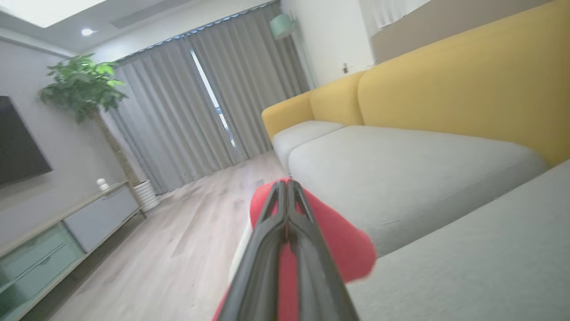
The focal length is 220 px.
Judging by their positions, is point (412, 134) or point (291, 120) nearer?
point (412, 134)

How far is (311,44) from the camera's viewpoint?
2712 mm

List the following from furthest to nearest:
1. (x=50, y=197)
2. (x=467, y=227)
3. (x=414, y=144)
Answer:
(x=50, y=197) → (x=414, y=144) → (x=467, y=227)

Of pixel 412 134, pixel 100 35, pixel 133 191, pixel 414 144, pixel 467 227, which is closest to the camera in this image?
pixel 467 227

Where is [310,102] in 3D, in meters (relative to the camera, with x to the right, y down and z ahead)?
(0.307, -0.812, 2.598)

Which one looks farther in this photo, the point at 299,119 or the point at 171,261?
the point at 299,119

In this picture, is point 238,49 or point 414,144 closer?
point 414,144

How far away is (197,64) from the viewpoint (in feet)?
10.326

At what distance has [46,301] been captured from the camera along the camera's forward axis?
145.4cm

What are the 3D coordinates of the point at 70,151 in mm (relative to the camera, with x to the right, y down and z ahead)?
(-2263, -200, 2205)

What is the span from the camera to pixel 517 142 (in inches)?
24.77

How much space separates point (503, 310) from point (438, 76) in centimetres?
87.0

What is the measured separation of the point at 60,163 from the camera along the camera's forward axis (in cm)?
203.6

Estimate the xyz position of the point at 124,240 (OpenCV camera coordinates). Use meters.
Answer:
(-1.563, 0.685, 2.073)

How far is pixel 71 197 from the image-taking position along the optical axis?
2028 mm

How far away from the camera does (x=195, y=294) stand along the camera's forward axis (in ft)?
3.324

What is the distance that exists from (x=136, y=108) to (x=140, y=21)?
45.70 inches

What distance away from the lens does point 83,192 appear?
2.179 meters

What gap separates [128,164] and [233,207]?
179.6 cm

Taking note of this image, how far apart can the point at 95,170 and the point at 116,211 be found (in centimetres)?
80.1

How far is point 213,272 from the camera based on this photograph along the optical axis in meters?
1.120

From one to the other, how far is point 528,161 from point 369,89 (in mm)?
942

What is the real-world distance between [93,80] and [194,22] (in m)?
1.523
